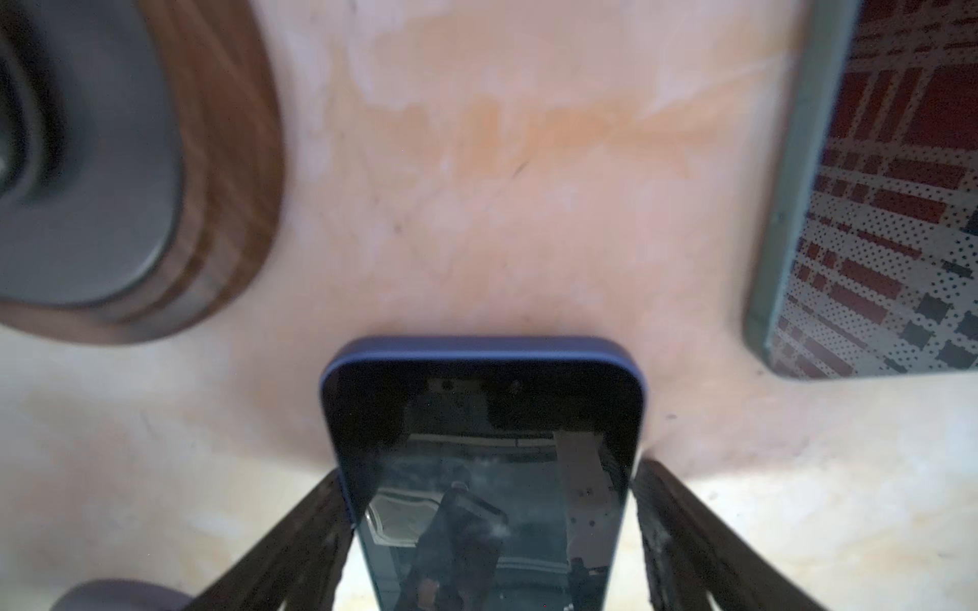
(1) Would the wood-based stand located at [222, 212] have to move rightward in the picture to reach its centre?
A. yes
B. no
Solution: A
(2) Pulling the wood-based stand located at [222, 212] to centre it in the picture: is the trailing edge its left or right side?
A. right
B. left
Solution: B
